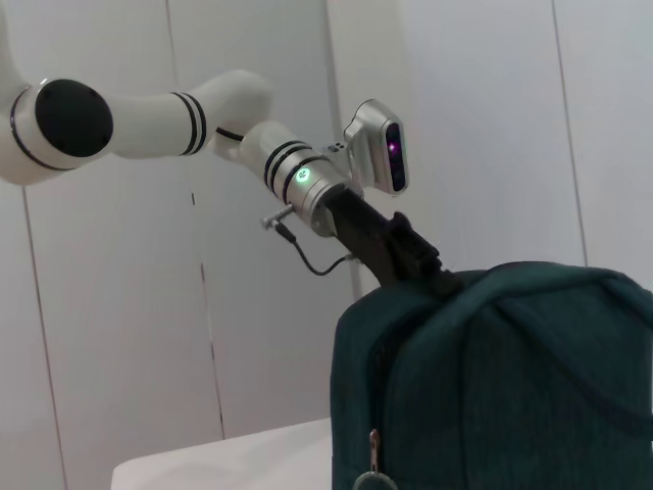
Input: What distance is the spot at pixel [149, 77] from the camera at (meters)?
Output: About 1.5 metres.
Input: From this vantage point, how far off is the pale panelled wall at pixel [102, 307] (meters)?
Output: Its depth is about 1.5 metres.
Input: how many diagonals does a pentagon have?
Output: a pentagon has five diagonals.
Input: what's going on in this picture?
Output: a white robot arm with a camera and a black gripper is reaching down to the top of a dark teal bag, with pale panels behind it.
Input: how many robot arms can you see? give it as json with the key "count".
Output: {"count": 1}
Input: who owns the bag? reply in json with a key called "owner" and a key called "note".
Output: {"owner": null, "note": "can't tell who owns it from the photo"}
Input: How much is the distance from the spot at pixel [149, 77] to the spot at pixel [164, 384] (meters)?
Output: 0.7 metres or so.
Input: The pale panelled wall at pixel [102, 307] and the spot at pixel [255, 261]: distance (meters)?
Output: Close to 0.4 metres.
